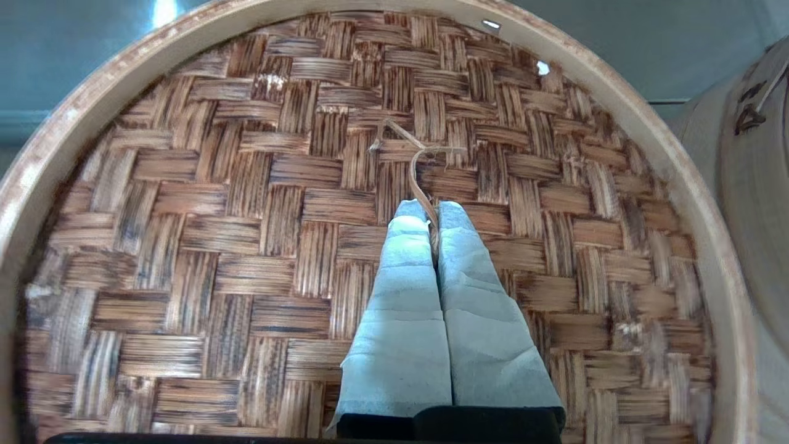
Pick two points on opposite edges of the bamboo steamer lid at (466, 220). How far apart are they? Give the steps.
True size: about 28.1 cm
Opposite edges: (13, 219), (720, 222)
Size in the image = sqrt((720 - 13)^2 + (222 - 219)^2) = 707 px
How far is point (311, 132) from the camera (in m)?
0.169
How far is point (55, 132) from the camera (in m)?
0.153
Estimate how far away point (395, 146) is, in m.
0.171
